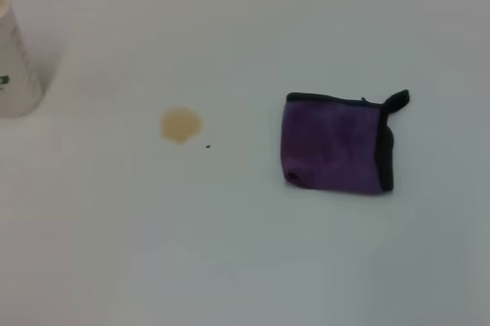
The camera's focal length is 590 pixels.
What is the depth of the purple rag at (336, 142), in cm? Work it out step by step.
Physical size ≈ 11.0 cm
Opposite edges: (281, 142), (393, 142)
Size in the image = 393 - 281 = 112 px
Depth = focal length * physical size / size in the image = 590 * 11.0 / 112 = 57.9 cm
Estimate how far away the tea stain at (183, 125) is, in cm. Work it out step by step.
Physical size ≈ 4.3 cm
Opposite edges: (160, 125), (202, 125)
Size in the image = 202 - 160 = 42 px
Depth = focal length * physical size / size in the image = 590 * 4.3 / 42 = 60.4 cm
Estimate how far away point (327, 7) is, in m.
0.705
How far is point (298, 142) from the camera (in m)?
0.575
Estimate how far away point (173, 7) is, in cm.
70.8
